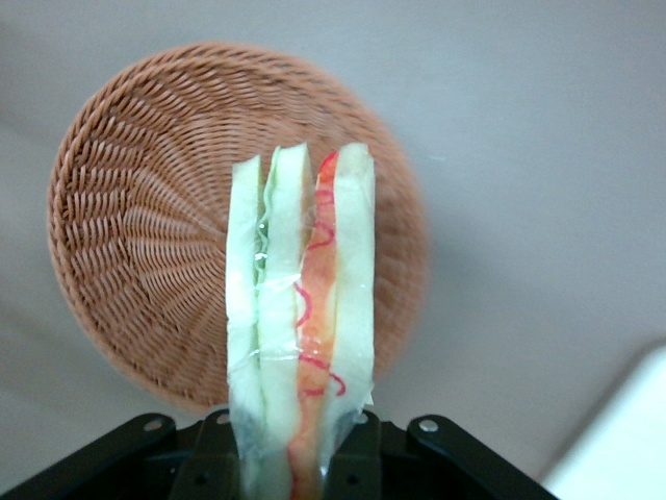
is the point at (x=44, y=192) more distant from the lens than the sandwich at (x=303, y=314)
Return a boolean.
true

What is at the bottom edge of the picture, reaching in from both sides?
Black gripper jaws

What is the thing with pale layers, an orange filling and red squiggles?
It is a sandwich in clear plastic wrapping.

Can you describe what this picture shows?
A black gripper is holding a clear-wrapped sandwich above a round brown woven basket on a plain grey surface.

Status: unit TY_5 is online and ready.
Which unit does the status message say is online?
TY_5

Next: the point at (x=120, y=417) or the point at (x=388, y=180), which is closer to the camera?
the point at (x=388, y=180)

